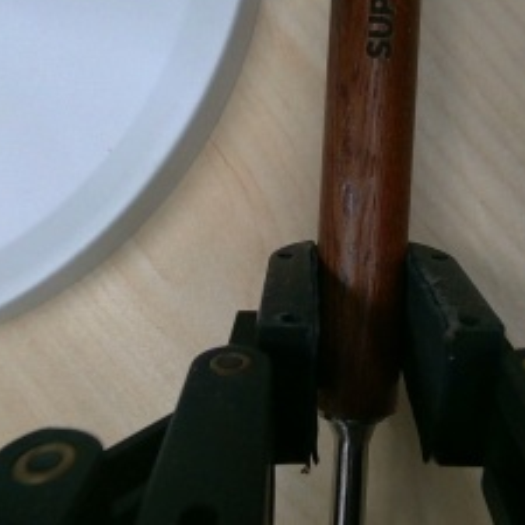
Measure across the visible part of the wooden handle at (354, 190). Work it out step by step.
Physical size ≈ 1.5 cm
Edges: (320, 189), (409, 194)
Size in the image = sqrt((409 - 320)^2 + (194 - 189)^2) = 89 px
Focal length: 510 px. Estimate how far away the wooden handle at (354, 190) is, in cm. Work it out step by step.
Depth = focal length * physical size / size in the image = 510 * 1.5 / 89 = 8.6 cm
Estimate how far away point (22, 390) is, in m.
0.125
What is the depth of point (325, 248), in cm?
8.8
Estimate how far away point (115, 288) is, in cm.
12.5
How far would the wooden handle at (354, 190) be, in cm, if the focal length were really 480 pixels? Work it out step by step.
Depth = focal length * physical size / size in the image = 480 * 1.5 / 89 = 8.1 cm
